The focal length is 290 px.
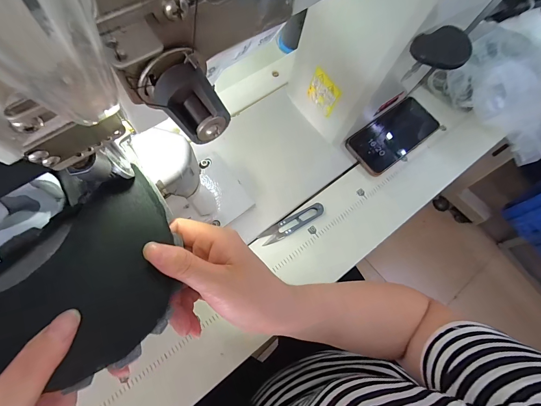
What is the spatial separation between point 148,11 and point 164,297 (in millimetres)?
177

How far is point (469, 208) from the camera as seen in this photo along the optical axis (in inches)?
45.27

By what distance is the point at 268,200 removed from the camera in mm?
430

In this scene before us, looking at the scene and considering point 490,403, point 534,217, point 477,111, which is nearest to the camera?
point 490,403

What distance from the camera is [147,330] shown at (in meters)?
0.193

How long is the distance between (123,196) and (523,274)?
5.165 feet

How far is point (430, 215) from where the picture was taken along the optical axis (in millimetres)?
1237

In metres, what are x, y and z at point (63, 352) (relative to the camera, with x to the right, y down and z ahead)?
(-0.118, 0.085, 0.163)

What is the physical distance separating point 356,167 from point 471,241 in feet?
3.414

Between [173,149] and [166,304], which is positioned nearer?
[166,304]

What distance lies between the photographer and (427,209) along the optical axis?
125.4 centimetres

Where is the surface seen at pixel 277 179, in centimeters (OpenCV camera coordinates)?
(1.1, -3.7, 44.5)

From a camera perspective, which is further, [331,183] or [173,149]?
[331,183]

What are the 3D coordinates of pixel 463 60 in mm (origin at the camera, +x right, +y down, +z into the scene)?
(179, -132, 265)

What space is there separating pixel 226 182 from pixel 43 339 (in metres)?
0.291

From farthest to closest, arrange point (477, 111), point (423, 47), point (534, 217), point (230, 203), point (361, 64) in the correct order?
point (534, 217) > point (477, 111) > point (230, 203) > point (361, 64) > point (423, 47)

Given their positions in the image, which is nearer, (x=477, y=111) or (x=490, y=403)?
(x=490, y=403)

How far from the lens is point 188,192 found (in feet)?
0.935

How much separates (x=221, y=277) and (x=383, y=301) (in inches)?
8.00

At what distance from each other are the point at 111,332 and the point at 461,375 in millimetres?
270

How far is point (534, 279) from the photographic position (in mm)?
1197

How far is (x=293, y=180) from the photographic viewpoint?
44.4cm

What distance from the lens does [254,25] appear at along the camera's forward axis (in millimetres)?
123
